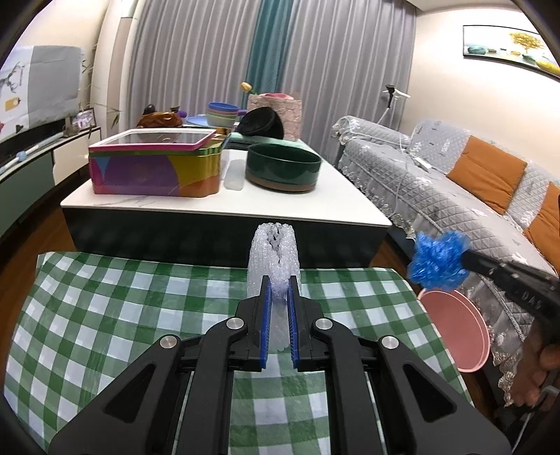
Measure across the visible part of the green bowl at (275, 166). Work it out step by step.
Physical size ≈ 12.9 cm
Edge pixels: (246, 162), (317, 174)
Apparent size = sqrt((317 - 246)^2 + (174 - 162)^2) = 72 px
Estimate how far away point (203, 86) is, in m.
1.63
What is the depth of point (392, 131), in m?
1.58
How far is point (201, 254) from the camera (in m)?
0.32
